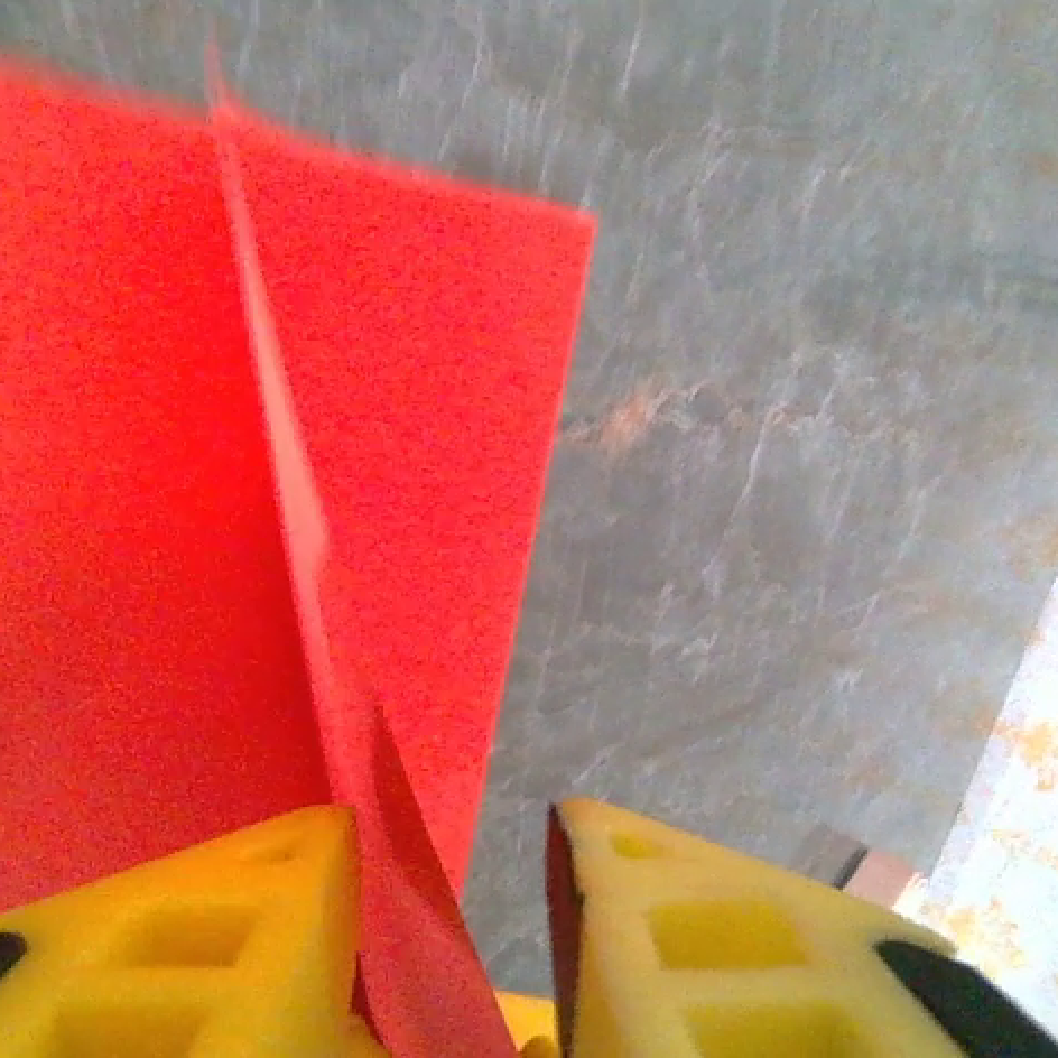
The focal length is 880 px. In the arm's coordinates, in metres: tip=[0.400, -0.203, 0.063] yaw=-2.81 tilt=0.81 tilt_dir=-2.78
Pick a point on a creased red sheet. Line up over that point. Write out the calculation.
Creased red sheet: pixel (238, 570)
Spot straight below the gripper: (228, 689)
Offset right in the picture ≈ 0.005 m
Offset up in the picture ≈ 0.016 m
Picture right, in the arm's axes = (cos(yaw), sin(yaw)) = (cos(-2.81), sin(-2.81)) = (-0.946, -0.326)
Picture up, in the arm's axes = (-sin(yaw), cos(yaw)) = (0.326, -0.946)
Move = offset right × picture right + offset up × picture up = 0.005 × (-0.946, -0.326) + 0.016 × (0.326, -0.946) = (0.000, -0.017) m
New position = tip + move = (0.400, -0.203) + (0.000, -0.017) = (0.400, -0.220) m
Length of the move = √(0.000² + (-0.017)²) = 0.017 m
Lined up to begin with (within 0.02 m)? 0.017 < 0.02, so yes
